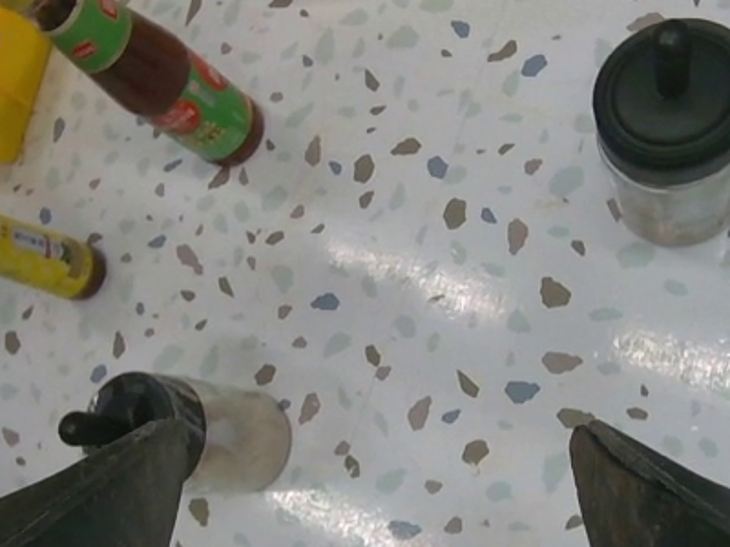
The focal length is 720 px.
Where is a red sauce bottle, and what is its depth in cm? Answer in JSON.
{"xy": [137, 59], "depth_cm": 39.1}
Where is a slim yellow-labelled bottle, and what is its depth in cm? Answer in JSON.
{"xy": [35, 258], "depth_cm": 47.5}
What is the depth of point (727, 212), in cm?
34.5
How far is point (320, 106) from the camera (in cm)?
48.0
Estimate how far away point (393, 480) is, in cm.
41.5
